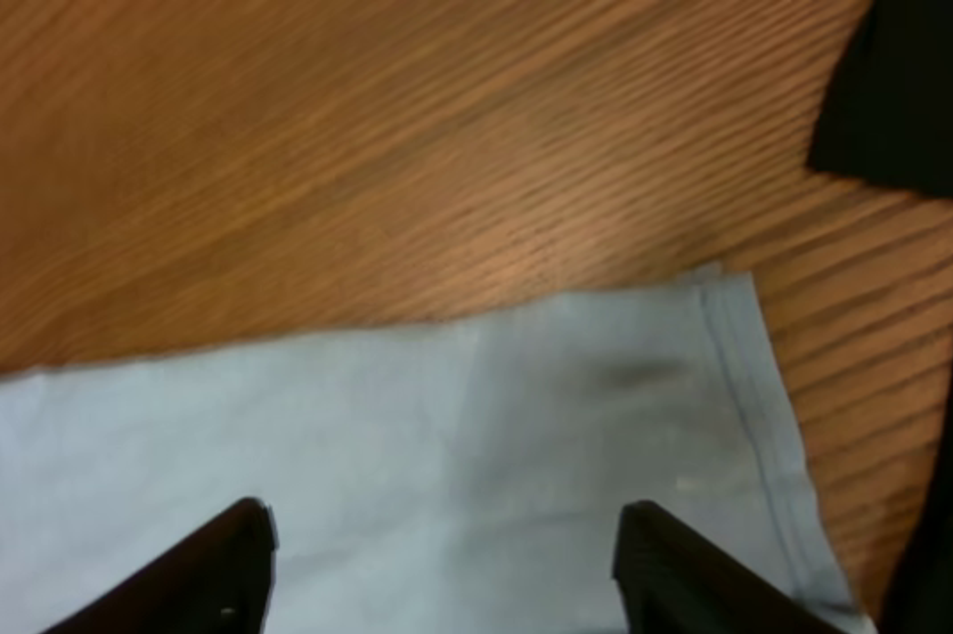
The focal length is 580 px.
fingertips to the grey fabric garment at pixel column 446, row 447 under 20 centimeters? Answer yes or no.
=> Yes
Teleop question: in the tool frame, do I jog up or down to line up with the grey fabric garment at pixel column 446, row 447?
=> Down
